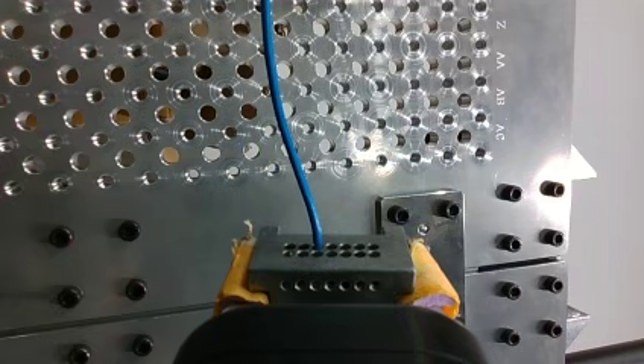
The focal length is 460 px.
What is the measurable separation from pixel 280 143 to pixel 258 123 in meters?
0.015

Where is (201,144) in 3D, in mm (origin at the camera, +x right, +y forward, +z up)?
(-61, 227, 25)

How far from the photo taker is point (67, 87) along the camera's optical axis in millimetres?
210

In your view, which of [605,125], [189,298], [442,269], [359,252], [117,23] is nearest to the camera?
[359,252]

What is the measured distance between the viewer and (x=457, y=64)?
0.254 meters

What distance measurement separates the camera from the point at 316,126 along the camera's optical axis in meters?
0.239

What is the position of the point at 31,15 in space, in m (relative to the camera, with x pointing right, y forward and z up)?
(-0.130, 0.203, 0.080)

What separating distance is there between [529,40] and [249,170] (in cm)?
17.4

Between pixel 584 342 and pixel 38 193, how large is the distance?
0.381 metres

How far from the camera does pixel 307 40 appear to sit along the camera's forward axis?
23.2 centimetres

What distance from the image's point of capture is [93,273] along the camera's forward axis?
22.5cm

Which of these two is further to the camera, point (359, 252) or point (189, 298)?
point (189, 298)

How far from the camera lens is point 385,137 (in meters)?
0.249

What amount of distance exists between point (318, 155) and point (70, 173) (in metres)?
0.119

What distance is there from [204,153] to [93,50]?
0.068m

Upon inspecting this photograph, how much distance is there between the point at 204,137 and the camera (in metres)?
0.227

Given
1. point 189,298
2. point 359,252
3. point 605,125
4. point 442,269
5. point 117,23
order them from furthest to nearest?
point 605,125 → point 442,269 → point 189,298 → point 117,23 → point 359,252

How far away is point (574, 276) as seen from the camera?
335 millimetres

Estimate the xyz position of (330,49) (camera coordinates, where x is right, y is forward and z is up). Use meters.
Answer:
(0.003, 0.235, 0.075)

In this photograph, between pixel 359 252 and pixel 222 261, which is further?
pixel 222 261

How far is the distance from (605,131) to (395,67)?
0.172m

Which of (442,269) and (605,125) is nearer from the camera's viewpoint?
(442,269)

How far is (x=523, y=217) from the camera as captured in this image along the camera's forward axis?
27.7 cm
